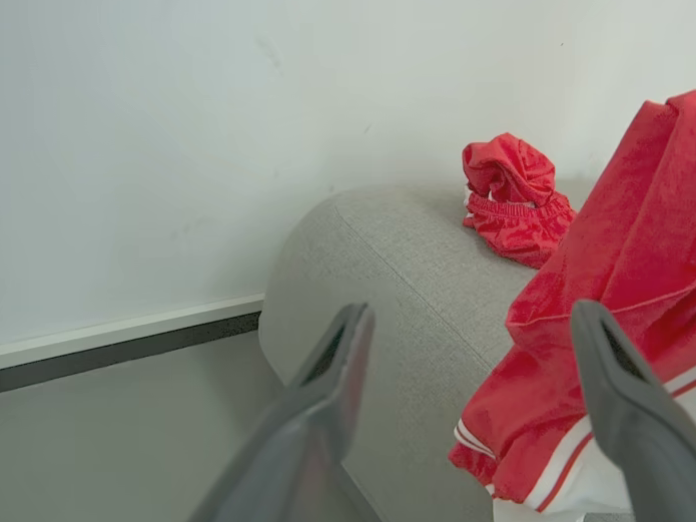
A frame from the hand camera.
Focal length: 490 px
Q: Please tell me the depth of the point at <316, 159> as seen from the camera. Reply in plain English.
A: I'd say 71.6cm.
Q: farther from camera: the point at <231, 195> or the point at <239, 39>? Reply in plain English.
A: That would be the point at <231, 195>.
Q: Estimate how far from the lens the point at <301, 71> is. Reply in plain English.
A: Around 62.3cm.
